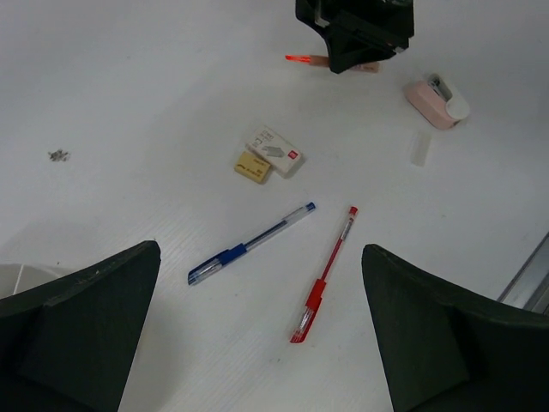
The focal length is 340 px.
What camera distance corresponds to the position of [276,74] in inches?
15.35

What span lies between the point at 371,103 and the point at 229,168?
0.180 meters

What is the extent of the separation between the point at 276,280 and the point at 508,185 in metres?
0.275

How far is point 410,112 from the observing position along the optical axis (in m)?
0.383

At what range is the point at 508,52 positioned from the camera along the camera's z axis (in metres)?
0.406

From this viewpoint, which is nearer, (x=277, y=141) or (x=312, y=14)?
(x=312, y=14)

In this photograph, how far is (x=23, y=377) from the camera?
0.070 m

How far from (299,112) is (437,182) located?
170 millimetres

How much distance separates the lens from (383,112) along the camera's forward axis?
0.382 metres

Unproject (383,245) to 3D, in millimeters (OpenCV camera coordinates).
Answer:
(116, 36, 345)

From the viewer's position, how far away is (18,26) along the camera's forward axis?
1.296 feet

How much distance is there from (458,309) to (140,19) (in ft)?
1.515

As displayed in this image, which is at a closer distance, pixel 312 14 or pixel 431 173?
pixel 312 14

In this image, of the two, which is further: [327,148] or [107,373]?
[327,148]

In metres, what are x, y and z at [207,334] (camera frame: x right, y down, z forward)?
(-0.061, 0.118, 0.320)

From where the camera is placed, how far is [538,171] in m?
0.370

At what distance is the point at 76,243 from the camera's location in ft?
1.104

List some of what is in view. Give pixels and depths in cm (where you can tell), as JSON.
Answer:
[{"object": "yellowish eraser block", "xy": [253, 166], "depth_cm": 34.9}, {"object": "white cup", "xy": [19, 276], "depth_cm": 24.1}, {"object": "short clear strip", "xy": [419, 148]}, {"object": "red pen", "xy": [316, 293], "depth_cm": 32.5}, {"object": "blue pen", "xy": [251, 244], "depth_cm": 33.8}]
